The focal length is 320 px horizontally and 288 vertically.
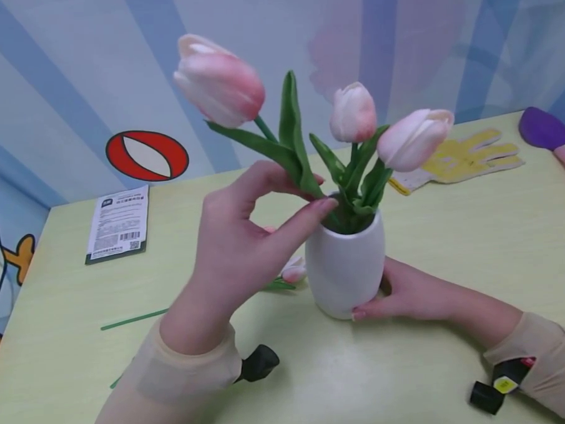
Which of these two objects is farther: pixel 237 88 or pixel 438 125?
pixel 438 125

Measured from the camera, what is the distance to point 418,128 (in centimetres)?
19.2

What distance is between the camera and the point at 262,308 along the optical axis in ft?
1.54

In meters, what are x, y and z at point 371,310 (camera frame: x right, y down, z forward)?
(0.100, 0.122, 0.367)

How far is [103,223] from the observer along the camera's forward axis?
59.9 cm

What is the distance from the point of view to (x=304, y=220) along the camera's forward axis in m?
0.24

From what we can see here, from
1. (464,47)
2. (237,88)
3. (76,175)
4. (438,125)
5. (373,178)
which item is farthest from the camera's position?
(76,175)

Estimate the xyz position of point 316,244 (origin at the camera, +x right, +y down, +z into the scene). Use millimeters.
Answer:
(30, 31, 285)

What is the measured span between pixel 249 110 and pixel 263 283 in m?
0.14

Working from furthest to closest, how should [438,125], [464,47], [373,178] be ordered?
[464,47], [373,178], [438,125]

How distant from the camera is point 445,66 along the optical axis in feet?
1.75

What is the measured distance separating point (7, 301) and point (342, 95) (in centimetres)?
62.2

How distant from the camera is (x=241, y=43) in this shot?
453 millimetres

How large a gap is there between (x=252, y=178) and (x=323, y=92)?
370mm

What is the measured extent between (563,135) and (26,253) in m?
0.99

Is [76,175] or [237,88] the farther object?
[76,175]

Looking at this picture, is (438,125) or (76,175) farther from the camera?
(76,175)

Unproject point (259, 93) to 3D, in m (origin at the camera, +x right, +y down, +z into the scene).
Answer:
(-0.011, -0.063, 0.154)

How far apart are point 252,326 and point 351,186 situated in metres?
0.29

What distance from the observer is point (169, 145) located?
57.1cm

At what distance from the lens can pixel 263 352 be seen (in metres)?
0.31

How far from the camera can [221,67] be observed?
0.14 metres

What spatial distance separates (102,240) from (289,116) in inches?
20.47
